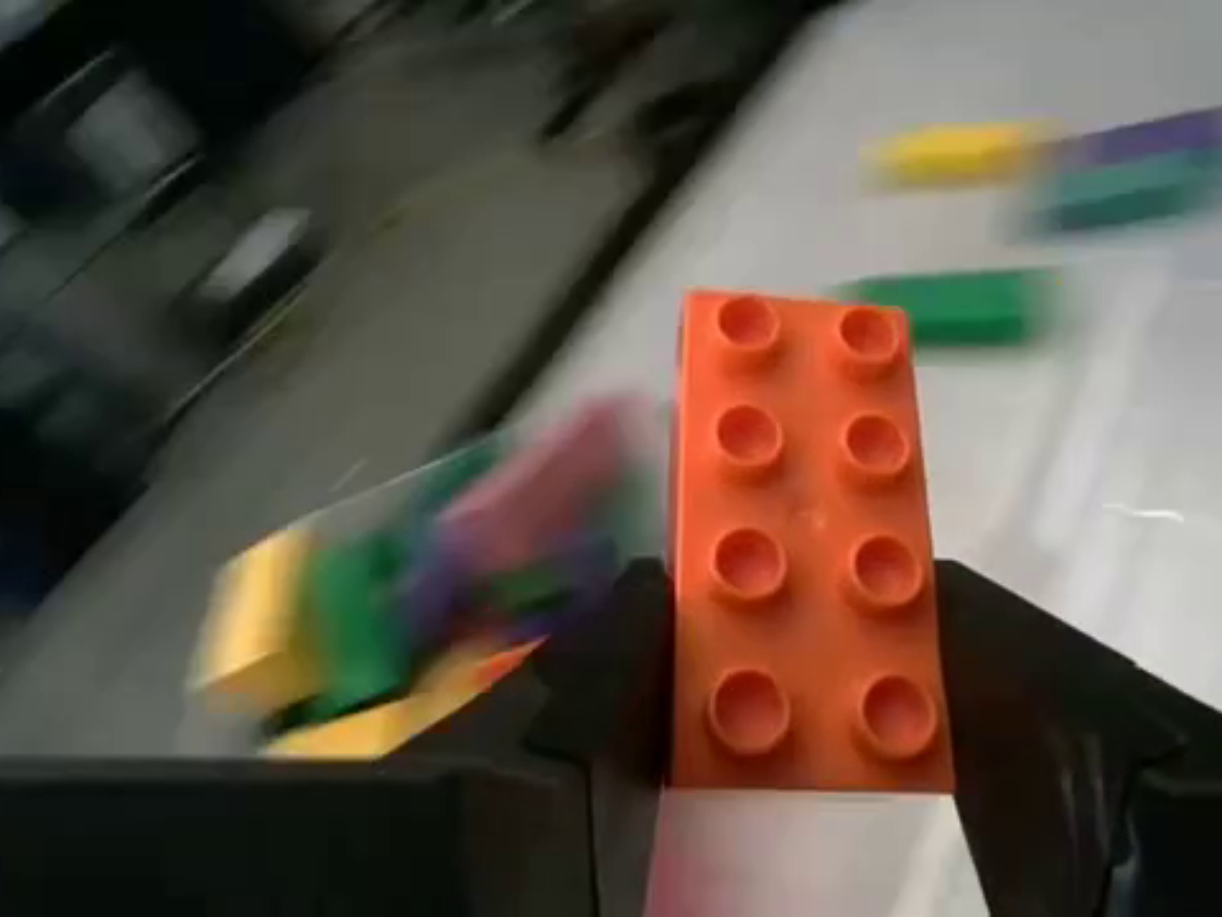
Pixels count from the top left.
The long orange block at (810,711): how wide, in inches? 1.2 inches
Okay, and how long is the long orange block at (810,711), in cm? 6.0 centimetres
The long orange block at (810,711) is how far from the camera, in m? 0.088 metres
